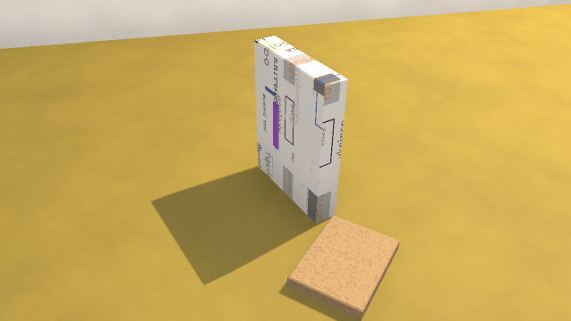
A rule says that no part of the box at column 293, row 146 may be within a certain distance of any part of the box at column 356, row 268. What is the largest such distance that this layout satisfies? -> 0.6 cm.
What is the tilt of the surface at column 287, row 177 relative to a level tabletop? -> 90 degrees.
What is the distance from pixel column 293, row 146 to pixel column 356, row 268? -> 9.0 cm.
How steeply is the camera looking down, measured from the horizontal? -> 36 degrees.
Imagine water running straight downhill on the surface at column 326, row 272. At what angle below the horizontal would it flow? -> 0 degrees.
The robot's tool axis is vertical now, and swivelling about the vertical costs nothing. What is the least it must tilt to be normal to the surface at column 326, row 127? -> 90 degrees.
